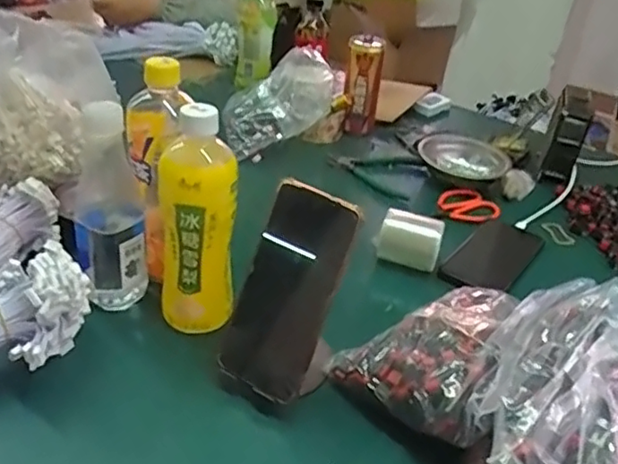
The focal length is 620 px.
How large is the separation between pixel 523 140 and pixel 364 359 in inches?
21.78

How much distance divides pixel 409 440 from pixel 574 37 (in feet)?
5.66

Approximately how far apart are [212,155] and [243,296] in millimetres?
116

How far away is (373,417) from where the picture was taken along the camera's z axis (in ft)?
1.64

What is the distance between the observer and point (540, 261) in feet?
2.33

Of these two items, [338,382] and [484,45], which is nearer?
[338,382]

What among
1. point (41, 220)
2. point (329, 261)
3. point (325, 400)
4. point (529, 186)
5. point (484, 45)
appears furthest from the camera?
point (484, 45)

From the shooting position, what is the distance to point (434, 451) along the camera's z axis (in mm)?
483

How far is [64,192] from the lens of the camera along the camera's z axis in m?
0.68

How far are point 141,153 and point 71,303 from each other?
14.2cm

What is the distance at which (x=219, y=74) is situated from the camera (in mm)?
1163

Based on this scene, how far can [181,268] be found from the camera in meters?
0.53

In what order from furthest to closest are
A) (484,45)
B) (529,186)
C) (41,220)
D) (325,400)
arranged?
(484,45), (529,186), (41,220), (325,400)

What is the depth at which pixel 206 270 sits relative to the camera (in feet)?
1.74

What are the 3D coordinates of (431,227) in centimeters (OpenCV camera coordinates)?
(12.8, -0.4, 65.4)

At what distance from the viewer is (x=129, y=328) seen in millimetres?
568

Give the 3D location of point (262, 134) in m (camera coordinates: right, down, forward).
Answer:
(-0.064, -0.135, 0.864)

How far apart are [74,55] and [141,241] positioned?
0.886 feet

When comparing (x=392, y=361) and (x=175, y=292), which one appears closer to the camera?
(x=392, y=361)

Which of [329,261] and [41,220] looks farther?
[41,220]

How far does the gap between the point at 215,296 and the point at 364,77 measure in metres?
0.49

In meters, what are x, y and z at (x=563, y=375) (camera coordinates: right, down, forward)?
(0.162, 0.091, 0.396)

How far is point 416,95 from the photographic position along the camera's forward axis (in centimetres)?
106.6
